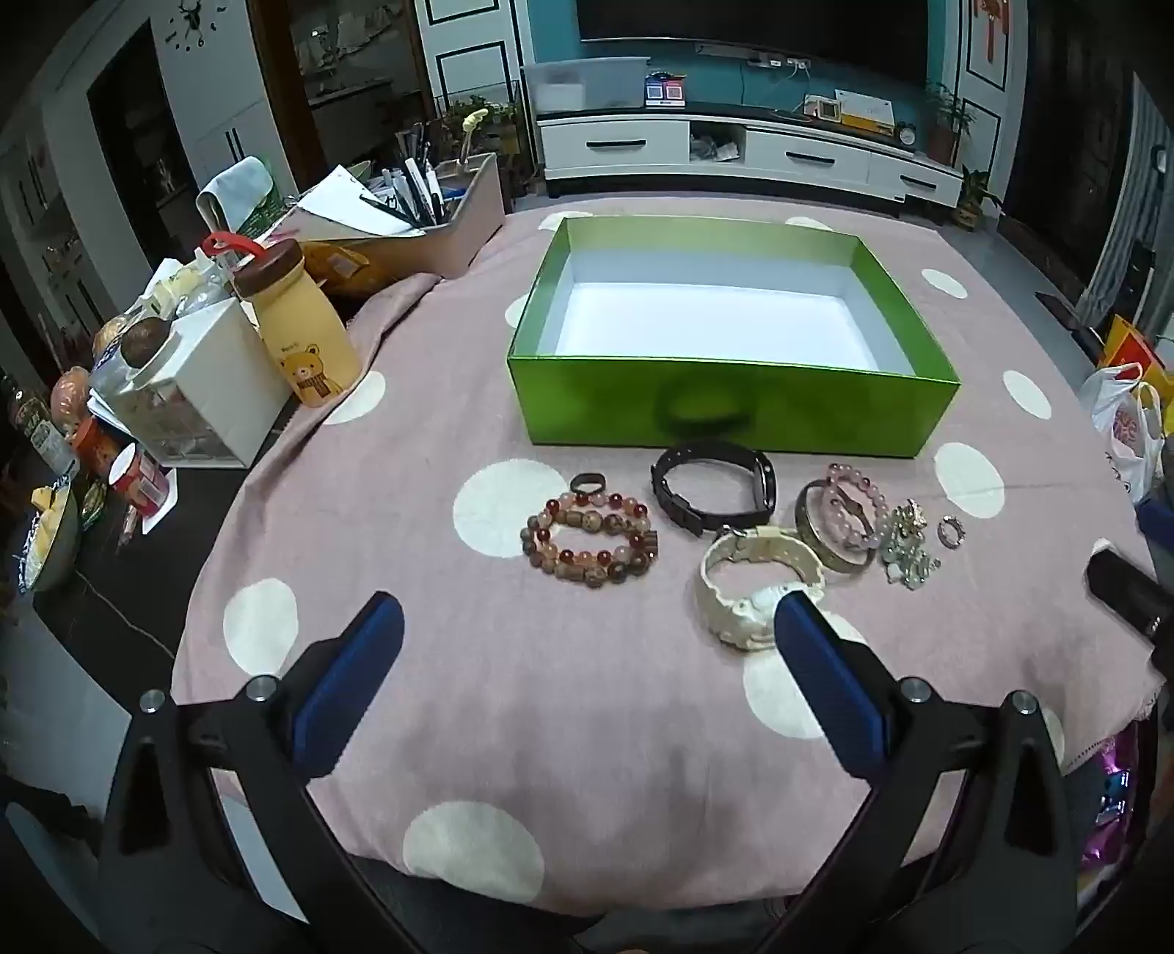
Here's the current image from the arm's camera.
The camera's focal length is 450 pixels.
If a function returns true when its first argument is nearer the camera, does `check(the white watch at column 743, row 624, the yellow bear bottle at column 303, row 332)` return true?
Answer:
Yes
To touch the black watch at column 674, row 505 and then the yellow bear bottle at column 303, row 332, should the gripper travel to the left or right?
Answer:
Left
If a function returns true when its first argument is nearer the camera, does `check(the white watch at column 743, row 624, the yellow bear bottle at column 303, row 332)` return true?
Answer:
Yes
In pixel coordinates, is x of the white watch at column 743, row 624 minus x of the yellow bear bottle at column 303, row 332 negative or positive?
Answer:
Positive
